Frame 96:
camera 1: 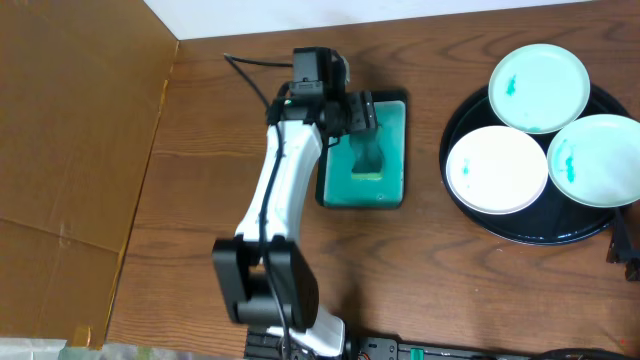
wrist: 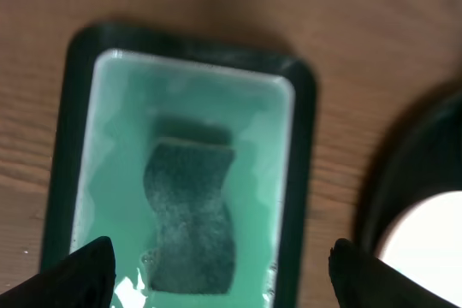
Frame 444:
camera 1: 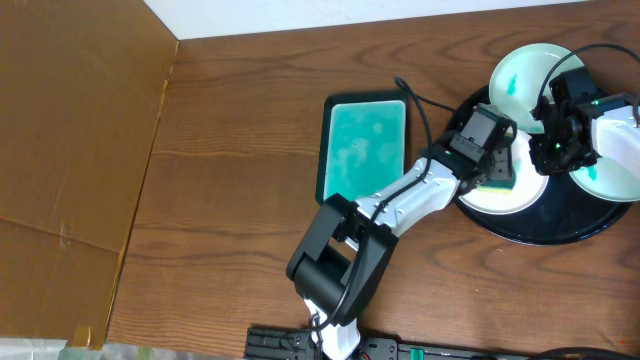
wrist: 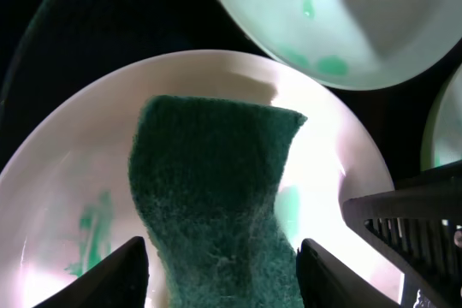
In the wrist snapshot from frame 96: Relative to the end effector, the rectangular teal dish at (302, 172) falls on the right.
